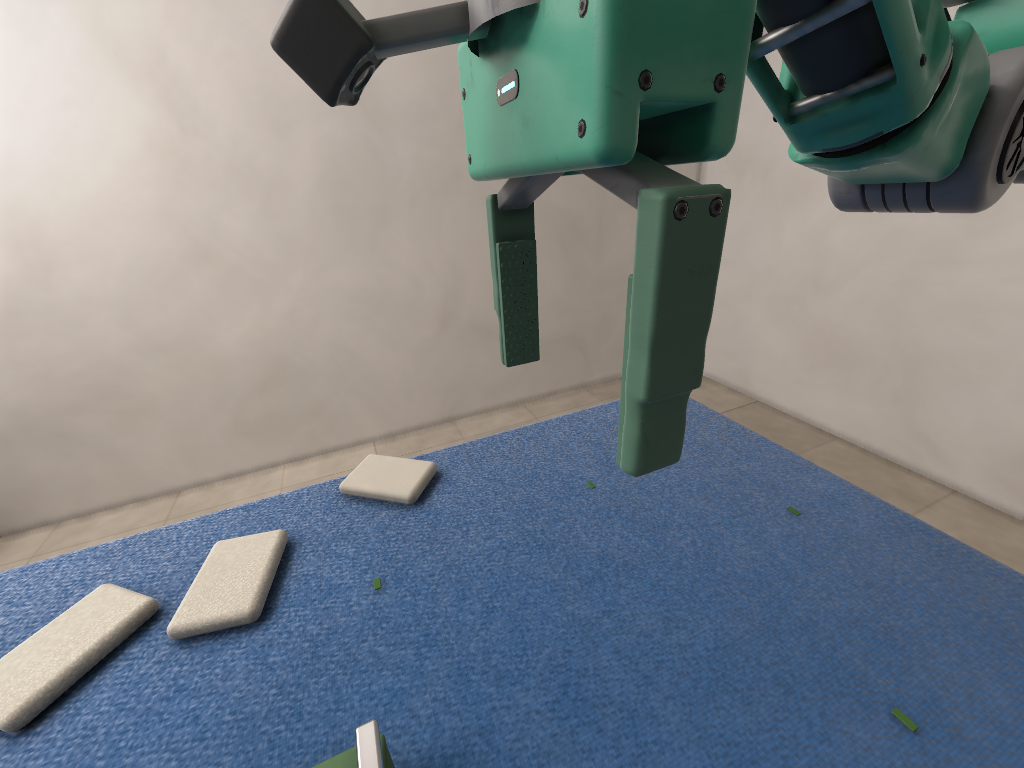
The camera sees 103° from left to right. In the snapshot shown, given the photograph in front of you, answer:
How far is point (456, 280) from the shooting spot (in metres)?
1.96

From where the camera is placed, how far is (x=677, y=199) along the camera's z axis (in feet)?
0.34

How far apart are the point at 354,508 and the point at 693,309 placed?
604 mm

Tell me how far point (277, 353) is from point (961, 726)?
2040mm

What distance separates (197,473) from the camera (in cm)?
182.8

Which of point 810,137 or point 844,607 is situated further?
point 844,607

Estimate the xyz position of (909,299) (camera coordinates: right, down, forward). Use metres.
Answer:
(1.520, -0.323, 1.560)

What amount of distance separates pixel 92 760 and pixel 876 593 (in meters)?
0.76

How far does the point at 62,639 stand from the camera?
42.3cm

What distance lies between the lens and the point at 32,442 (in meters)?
1.55

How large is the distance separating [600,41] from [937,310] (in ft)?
6.85

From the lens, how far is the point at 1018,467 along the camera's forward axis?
1391 millimetres

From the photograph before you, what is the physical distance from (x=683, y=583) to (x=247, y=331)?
1841 mm

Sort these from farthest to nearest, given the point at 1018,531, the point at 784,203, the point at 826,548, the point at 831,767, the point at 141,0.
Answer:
the point at 784,203 → the point at 1018,531 → the point at 141,0 → the point at 826,548 → the point at 831,767

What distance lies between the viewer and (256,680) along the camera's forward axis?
39.6 centimetres

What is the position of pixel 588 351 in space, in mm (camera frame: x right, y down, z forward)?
(458, -194, 2441)

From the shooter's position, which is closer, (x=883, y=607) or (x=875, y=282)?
(x=883, y=607)

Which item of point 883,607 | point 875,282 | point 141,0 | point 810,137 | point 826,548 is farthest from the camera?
point 875,282

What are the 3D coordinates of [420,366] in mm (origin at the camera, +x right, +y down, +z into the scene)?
(-461, -88, 2055)

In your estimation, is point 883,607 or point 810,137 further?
point 883,607

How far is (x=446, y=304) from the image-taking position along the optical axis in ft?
6.52

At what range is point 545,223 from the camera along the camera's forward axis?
2032 millimetres

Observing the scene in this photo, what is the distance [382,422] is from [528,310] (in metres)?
1.99
